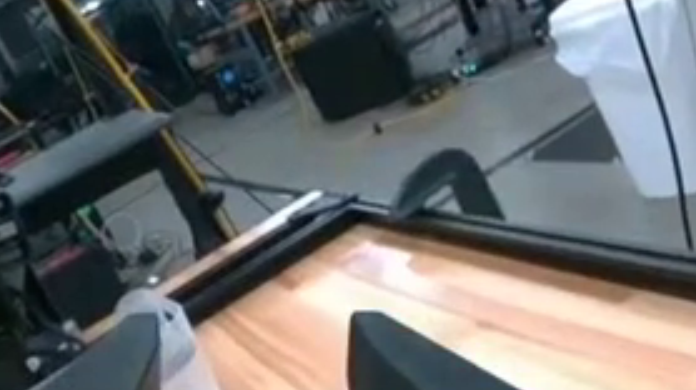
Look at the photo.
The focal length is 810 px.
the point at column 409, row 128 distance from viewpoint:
4.255 m
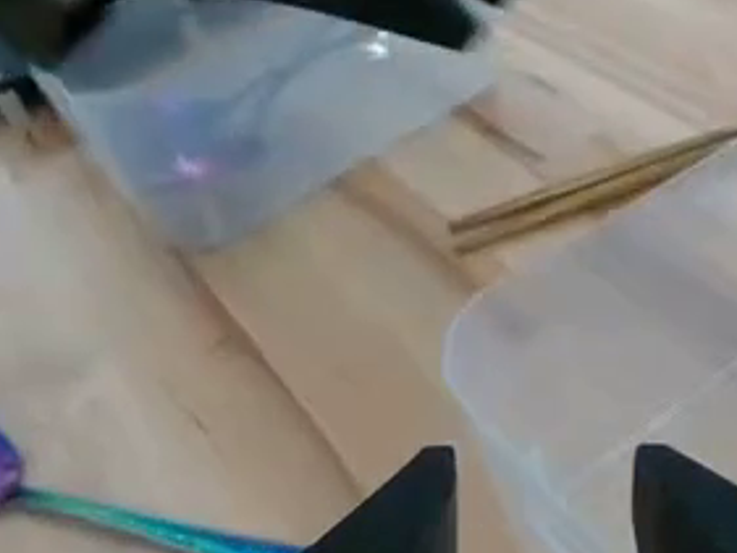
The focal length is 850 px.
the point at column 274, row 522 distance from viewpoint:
0.259 m
